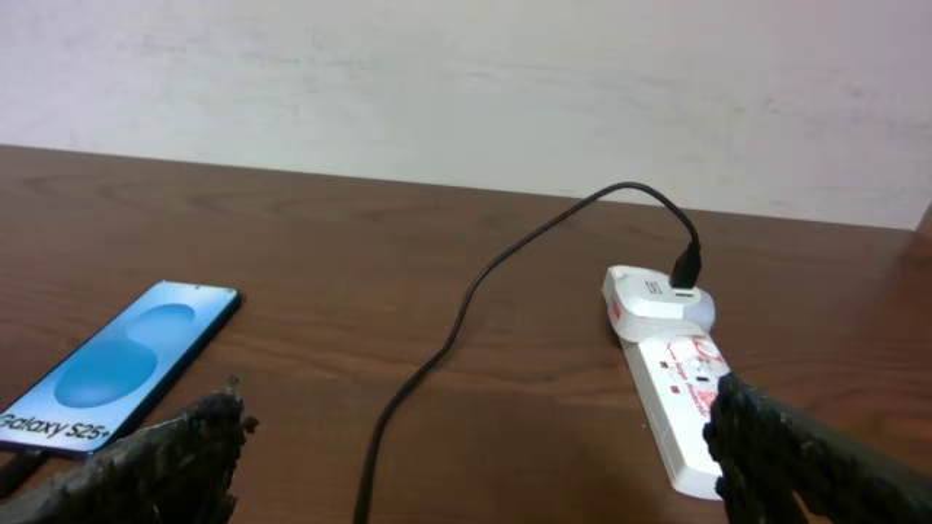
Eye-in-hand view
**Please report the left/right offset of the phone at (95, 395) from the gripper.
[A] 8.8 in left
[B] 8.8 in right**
[A]

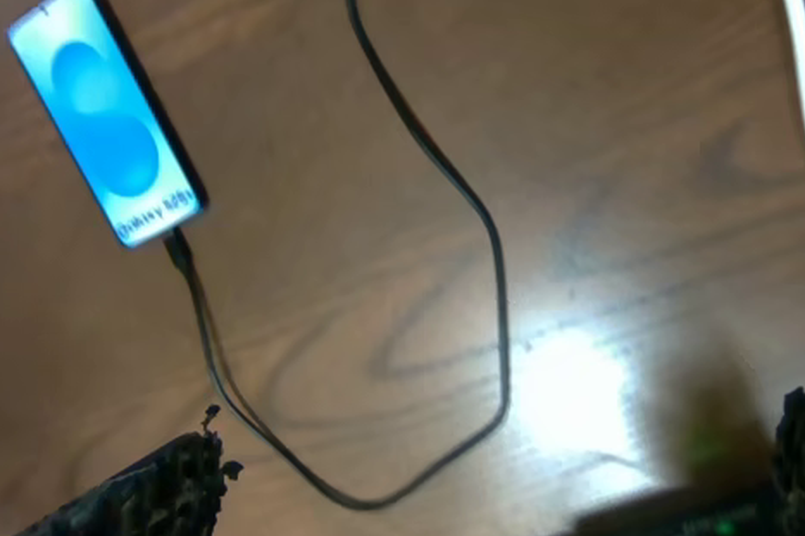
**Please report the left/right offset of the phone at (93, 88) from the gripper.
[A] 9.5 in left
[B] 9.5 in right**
[A]

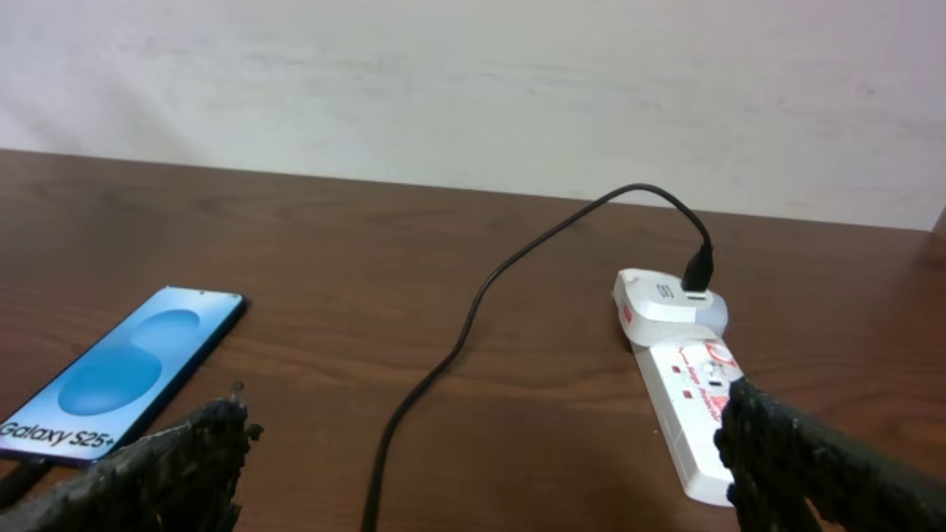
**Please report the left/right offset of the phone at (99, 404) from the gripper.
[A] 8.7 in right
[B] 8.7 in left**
[B]

